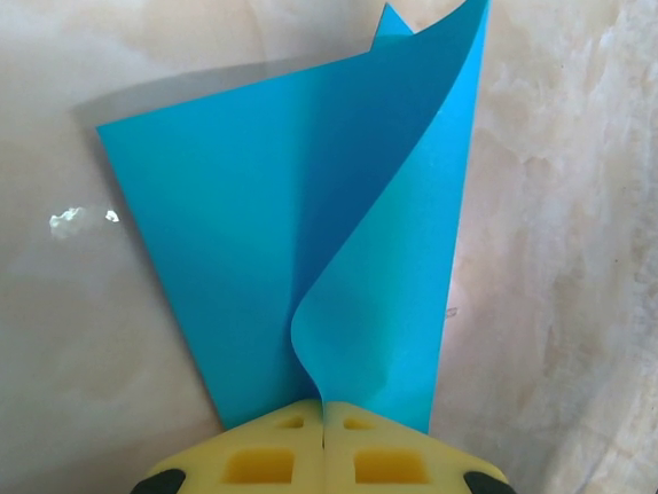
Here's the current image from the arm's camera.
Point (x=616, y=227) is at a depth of 21.2 cm.
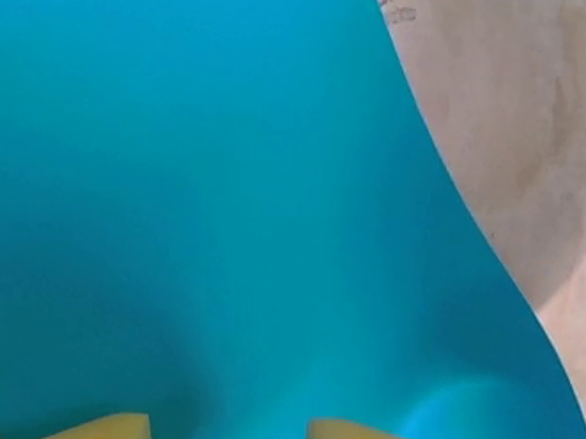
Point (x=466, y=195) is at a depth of 15.9 cm.
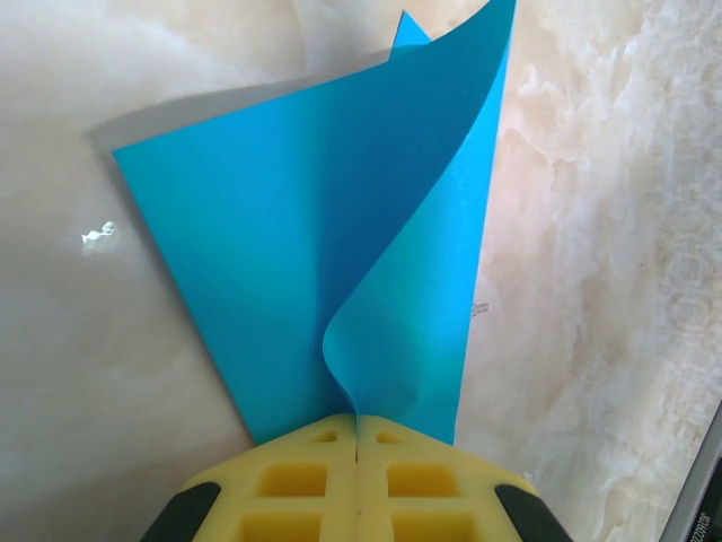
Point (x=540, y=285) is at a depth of 15.0 cm.
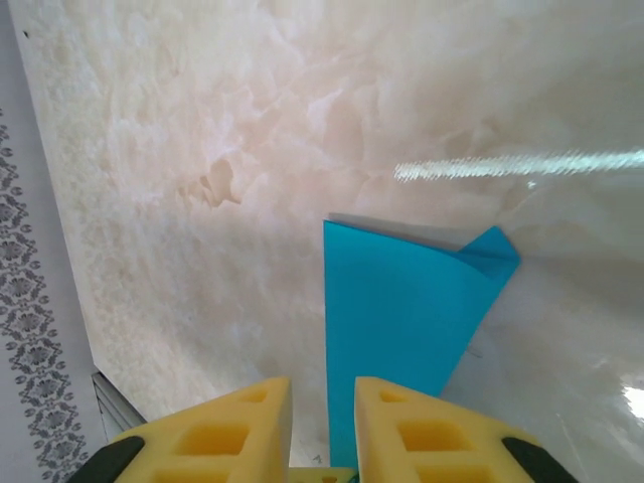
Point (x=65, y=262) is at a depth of 65.0 cm.
